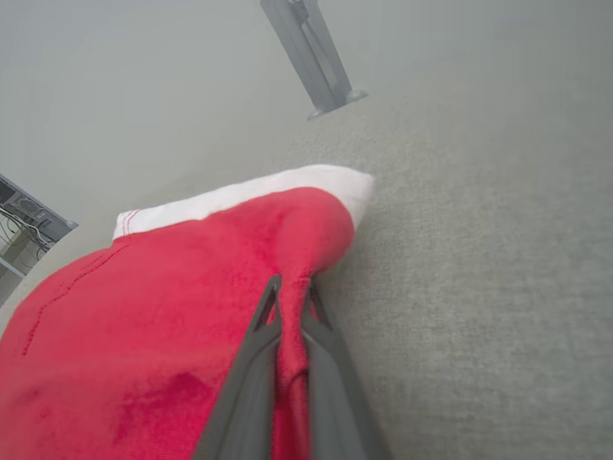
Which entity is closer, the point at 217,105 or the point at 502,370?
the point at 502,370

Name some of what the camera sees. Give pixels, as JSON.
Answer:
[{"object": "garment", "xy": [155, 320]}]

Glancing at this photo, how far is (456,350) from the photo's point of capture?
0.095 metres

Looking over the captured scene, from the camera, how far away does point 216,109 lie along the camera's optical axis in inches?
24.90

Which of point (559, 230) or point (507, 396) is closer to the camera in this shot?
point (507, 396)

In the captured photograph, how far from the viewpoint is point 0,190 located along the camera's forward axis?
1.175 m

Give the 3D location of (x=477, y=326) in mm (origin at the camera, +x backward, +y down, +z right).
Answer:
(-97, 30, 53)

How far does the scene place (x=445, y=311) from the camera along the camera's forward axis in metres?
0.105

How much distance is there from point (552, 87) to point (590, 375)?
138mm

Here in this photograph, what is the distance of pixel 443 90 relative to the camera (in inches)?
8.07

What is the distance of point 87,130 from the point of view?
703 mm

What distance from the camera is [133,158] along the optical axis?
2.462ft

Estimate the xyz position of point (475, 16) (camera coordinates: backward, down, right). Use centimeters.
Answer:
(-46.2, -29.6, 23.5)

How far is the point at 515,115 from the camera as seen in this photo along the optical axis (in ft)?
0.506

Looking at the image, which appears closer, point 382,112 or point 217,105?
point 382,112

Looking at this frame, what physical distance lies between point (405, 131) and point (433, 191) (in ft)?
0.202

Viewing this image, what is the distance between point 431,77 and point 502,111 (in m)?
0.081
